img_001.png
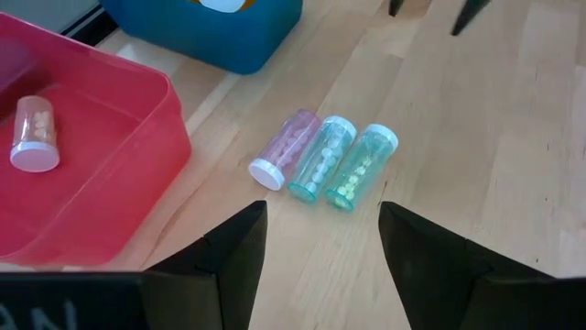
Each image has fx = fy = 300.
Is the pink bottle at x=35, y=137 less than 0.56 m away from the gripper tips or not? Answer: Yep
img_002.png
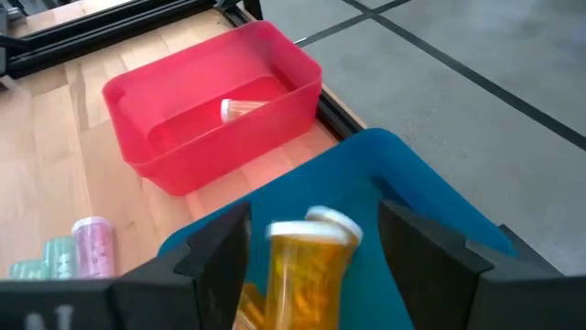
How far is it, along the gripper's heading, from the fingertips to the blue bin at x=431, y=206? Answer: About 0.094 m
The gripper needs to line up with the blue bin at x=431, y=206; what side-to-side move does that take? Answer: Right 0.089 m
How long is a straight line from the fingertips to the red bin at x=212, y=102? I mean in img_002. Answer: About 0.285 m
